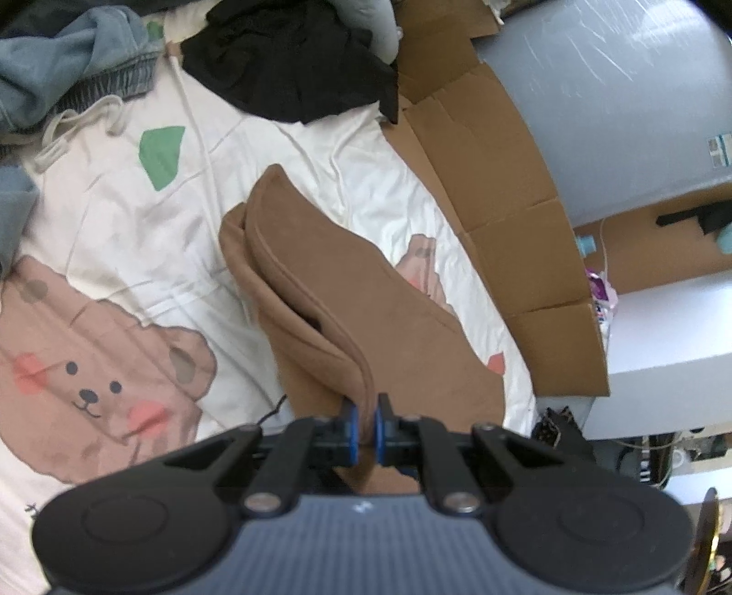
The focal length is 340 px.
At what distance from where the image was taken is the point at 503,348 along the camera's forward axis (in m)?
0.65

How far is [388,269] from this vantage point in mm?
416

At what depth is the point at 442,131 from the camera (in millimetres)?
588

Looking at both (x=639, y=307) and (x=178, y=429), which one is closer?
(x=178, y=429)

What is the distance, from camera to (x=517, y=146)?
0.53 metres

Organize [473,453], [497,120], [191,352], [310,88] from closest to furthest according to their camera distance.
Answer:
[473,453], [191,352], [310,88], [497,120]

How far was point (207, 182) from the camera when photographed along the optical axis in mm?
282

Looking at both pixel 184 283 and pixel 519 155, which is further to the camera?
pixel 519 155

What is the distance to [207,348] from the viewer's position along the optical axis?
27.3cm

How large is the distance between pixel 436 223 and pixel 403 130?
20.8 centimetres

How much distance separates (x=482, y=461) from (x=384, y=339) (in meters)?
0.32

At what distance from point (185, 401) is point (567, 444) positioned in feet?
2.38

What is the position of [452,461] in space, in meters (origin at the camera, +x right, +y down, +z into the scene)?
(0.020, 0.034, 0.074)

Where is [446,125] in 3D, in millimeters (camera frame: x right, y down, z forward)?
(155, -378, 577)

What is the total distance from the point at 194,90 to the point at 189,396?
0.31 m

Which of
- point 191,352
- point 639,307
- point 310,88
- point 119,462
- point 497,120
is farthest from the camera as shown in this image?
point 639,307

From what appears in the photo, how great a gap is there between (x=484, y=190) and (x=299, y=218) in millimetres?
428

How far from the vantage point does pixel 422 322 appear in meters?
0.45

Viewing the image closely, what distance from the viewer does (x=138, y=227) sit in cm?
23.5

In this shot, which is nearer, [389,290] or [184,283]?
[184,283]

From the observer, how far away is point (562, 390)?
2.241 ft

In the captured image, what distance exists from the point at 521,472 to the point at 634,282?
3.224ft

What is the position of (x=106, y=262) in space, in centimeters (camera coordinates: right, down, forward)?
(-21.2, -4.6, 21.4)
